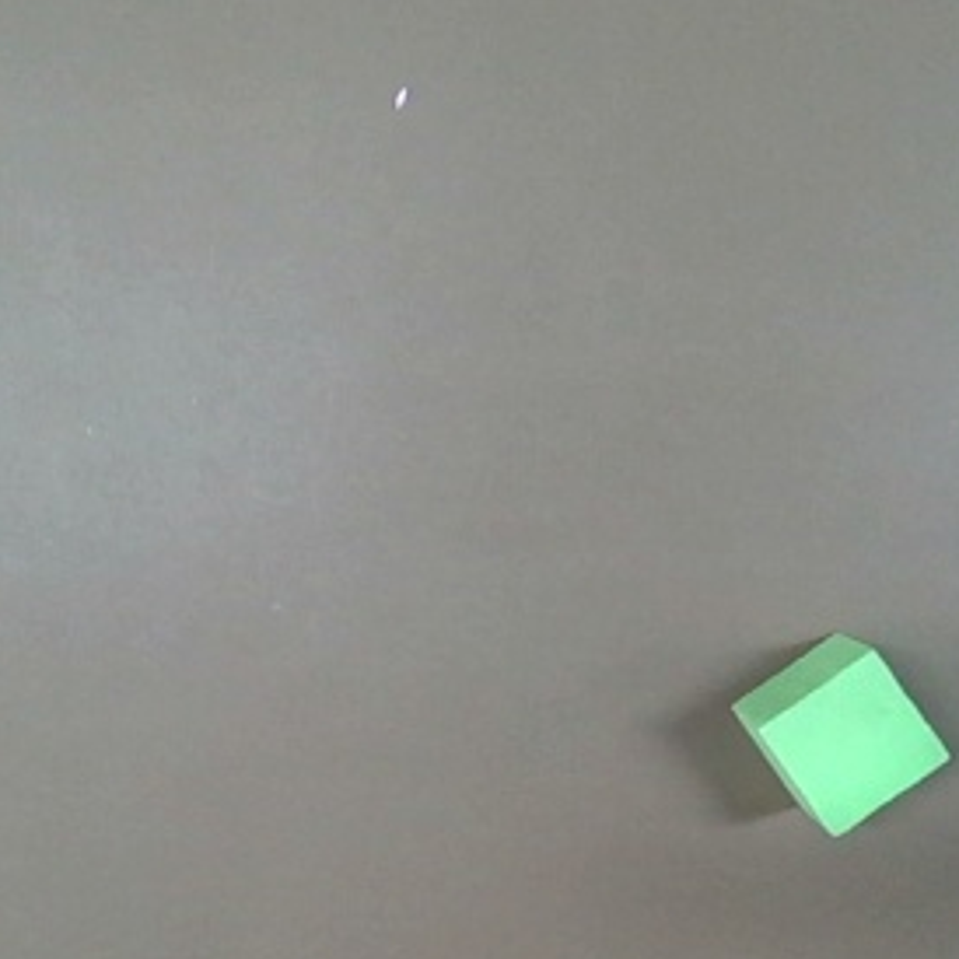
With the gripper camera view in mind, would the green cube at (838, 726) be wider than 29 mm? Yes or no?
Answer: yes
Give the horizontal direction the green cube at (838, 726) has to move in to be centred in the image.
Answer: left
